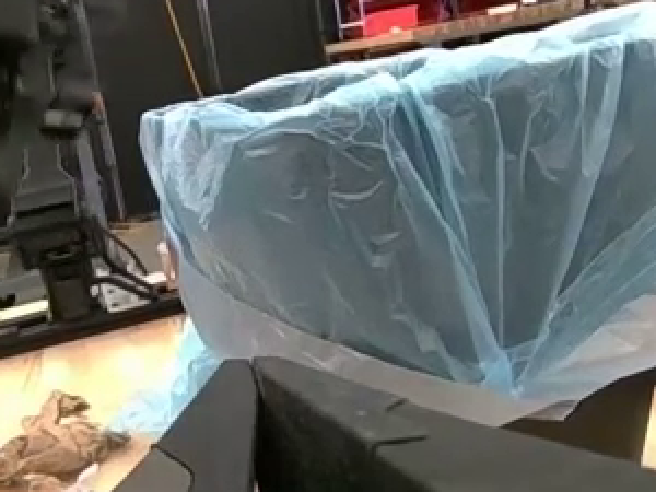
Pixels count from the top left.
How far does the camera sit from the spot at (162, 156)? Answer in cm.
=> 29.4 cm
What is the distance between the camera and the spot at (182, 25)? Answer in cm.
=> 427.2 cm
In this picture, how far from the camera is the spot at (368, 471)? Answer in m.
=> 0.064 m
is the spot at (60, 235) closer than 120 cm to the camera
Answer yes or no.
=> yes
